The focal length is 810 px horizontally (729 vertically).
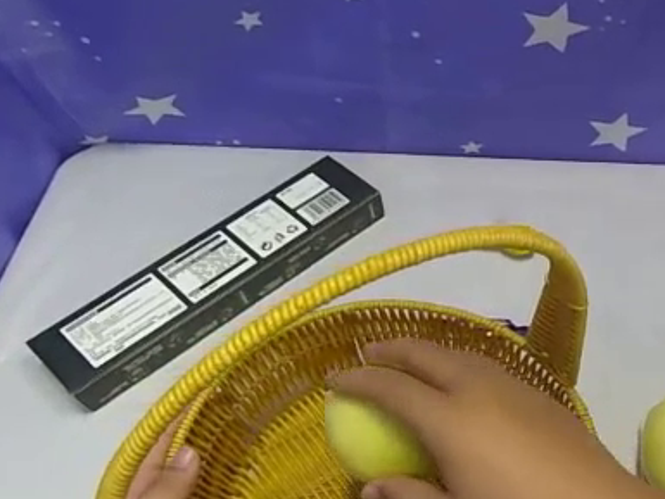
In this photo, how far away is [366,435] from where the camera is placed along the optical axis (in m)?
0.397

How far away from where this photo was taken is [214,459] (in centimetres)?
52.1

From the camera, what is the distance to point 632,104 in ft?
2.098

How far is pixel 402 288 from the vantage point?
2.446 feet

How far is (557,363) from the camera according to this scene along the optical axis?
17.96 inches

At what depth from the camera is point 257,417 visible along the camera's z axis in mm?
560

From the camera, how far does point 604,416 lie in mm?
539
